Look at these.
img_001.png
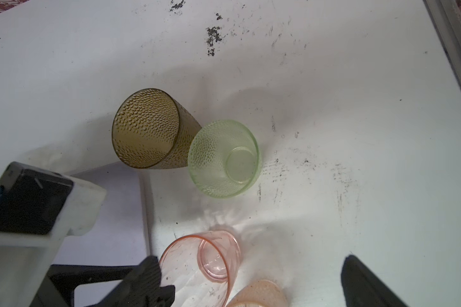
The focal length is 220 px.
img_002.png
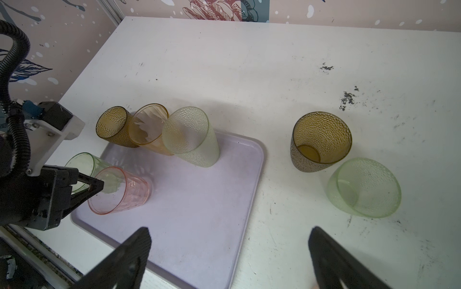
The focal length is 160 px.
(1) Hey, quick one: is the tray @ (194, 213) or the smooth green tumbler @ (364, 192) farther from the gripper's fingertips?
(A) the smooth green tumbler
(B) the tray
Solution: (A) the smooth green tumbler
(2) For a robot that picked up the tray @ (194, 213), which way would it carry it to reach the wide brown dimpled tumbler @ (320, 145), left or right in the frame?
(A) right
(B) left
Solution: (A) right
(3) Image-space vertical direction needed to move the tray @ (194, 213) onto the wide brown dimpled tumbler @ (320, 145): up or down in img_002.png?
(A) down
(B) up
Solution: (B) up
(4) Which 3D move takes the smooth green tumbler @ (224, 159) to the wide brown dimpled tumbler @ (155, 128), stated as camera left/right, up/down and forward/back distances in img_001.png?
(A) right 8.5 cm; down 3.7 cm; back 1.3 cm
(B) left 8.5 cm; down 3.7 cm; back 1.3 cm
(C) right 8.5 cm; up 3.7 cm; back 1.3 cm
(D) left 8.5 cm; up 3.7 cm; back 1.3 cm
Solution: (D) left 8.5 cm; up 3.7 cm; back 1.3 cm
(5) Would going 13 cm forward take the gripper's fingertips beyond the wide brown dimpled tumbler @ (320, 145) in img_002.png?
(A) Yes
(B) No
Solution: (B) No
